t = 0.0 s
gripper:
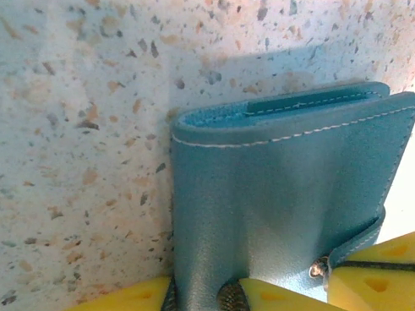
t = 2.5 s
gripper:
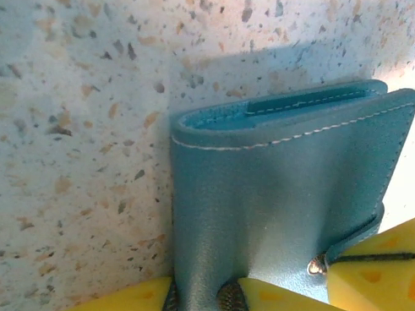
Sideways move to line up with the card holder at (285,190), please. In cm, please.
right by 1.9
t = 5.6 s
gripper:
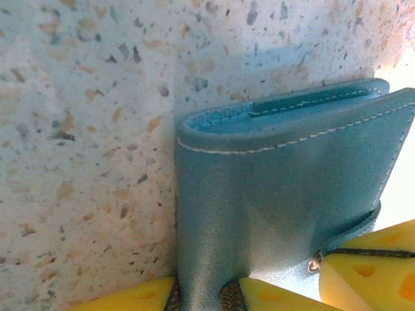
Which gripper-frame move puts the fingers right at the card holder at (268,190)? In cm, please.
right by 1.4, up by 3.6 and back by 0.4
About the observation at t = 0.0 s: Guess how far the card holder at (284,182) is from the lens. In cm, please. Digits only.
7.7
